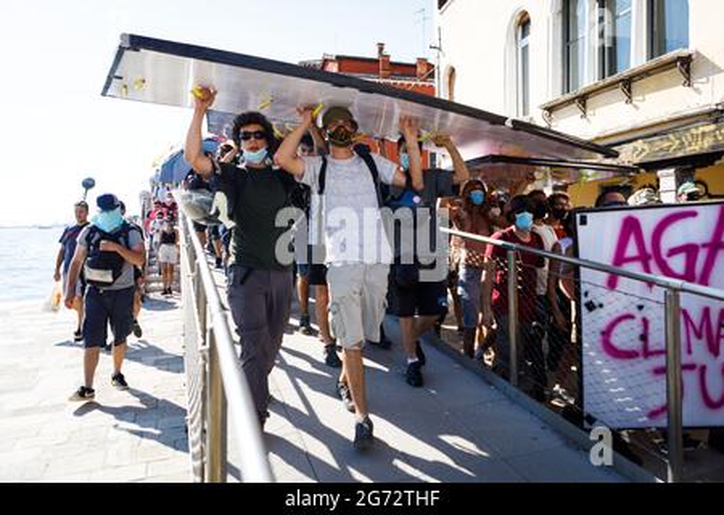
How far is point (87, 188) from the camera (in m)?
8.648
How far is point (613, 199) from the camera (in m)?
4.977
